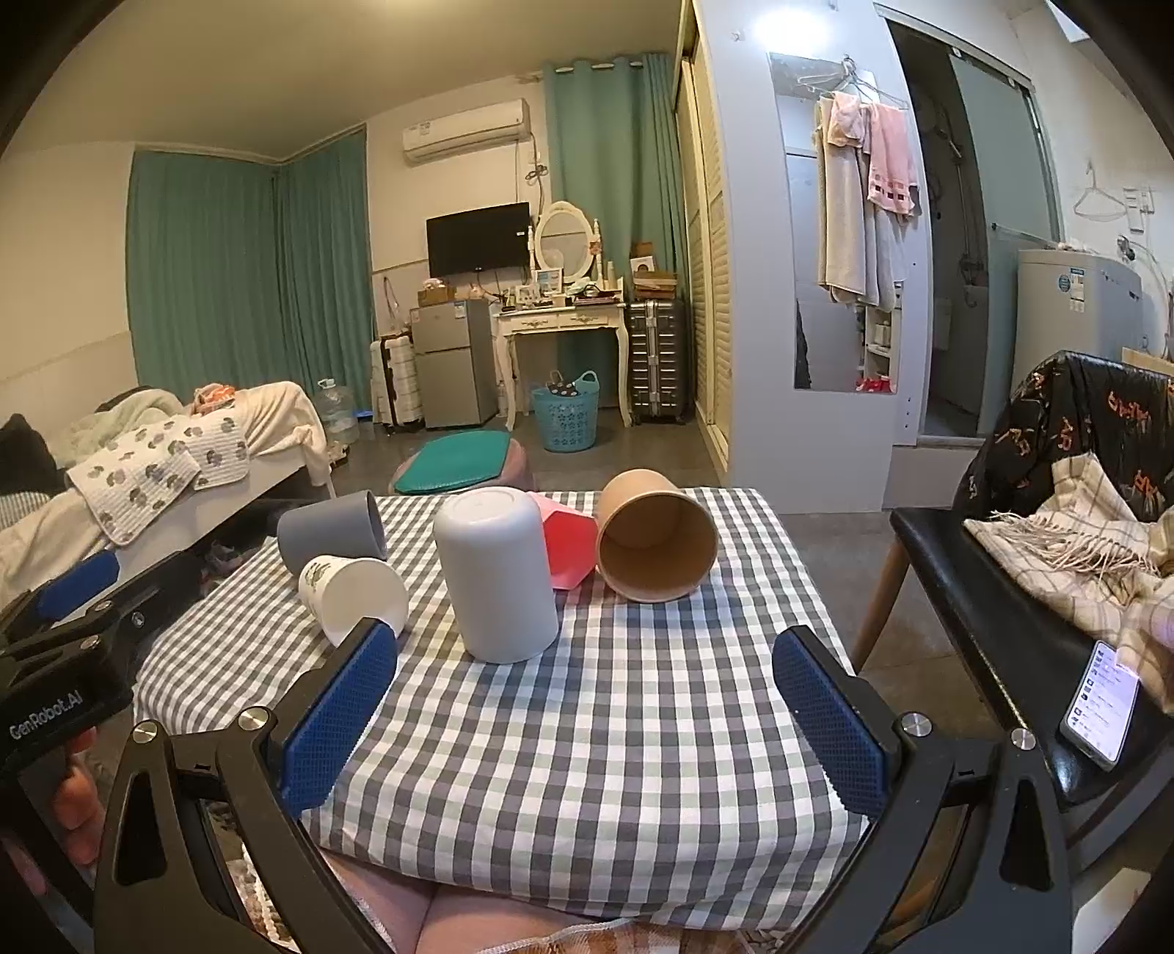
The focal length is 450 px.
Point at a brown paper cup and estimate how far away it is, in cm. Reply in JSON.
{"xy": [658, 538], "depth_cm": 38.1}
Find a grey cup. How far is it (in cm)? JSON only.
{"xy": [344, 525], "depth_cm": 37.0}
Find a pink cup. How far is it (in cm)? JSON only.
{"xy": [569, 531], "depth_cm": 34.0}
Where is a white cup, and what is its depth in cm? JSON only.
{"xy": [344, 591], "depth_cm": 26.8}
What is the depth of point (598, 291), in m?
2.363
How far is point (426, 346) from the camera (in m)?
2.602
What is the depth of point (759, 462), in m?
1.416
